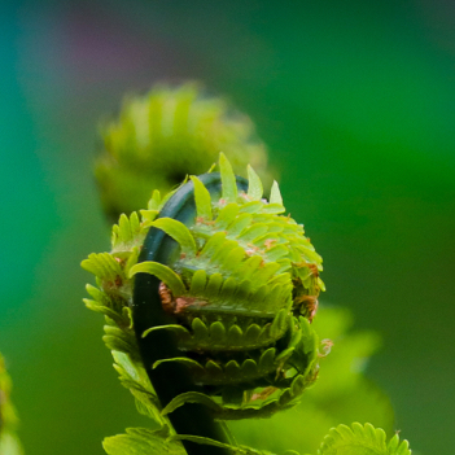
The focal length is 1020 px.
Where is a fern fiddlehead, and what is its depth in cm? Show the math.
Location: (170, 144)
Edges: (95, 170), (249, 118)
Size in pixels = sqrt((249 - 95)**2 + (170 - 118)**2) = 163 px
True size ~ 3.4 cm
Distance = focal length * true size / size in pixels = 1020 * 3.4 / 163 = 21.3 cm
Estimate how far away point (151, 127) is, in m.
0.21
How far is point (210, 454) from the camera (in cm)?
12.7
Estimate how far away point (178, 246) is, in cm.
12.3
